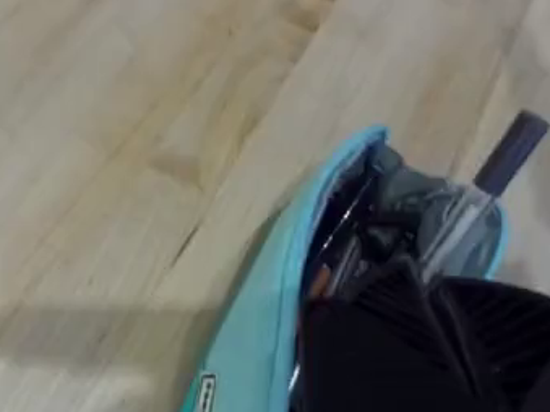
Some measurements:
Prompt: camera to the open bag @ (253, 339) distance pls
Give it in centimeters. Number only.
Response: 26.4

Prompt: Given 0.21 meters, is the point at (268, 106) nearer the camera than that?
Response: nope

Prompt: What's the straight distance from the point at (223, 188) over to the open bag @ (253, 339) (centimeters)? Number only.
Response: 13.3

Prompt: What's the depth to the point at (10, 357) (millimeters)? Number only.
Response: 315

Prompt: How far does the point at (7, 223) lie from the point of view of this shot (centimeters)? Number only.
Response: 33.8

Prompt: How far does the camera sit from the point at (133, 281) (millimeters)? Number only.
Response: 343

